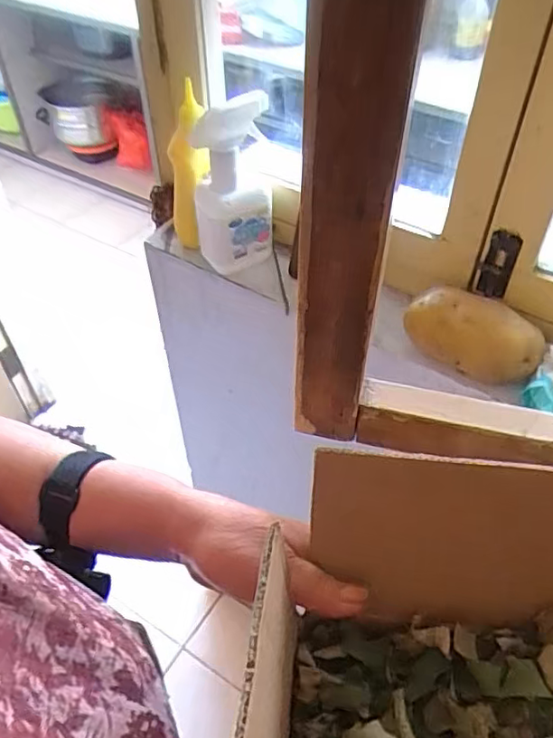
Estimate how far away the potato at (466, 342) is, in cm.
56.4
